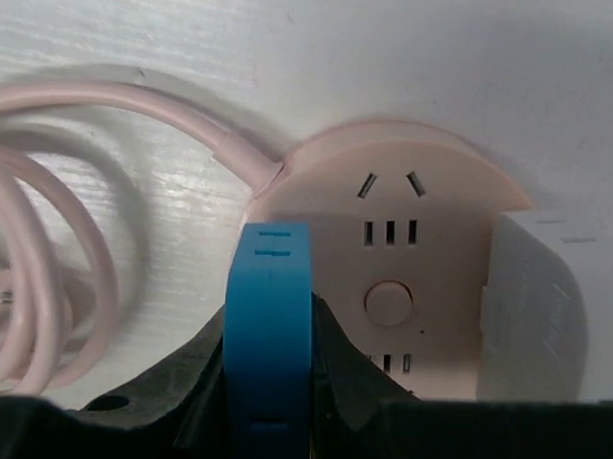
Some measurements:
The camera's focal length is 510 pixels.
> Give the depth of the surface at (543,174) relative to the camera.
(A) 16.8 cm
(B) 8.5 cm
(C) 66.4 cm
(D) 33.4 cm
(A) 16.8 cm
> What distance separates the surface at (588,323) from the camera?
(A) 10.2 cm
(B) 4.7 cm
(A) 10.2 cm
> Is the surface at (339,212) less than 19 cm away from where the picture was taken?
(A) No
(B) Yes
(B) Yes
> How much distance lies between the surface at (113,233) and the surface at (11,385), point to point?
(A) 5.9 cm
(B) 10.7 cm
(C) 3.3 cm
(A) 5.9 cm
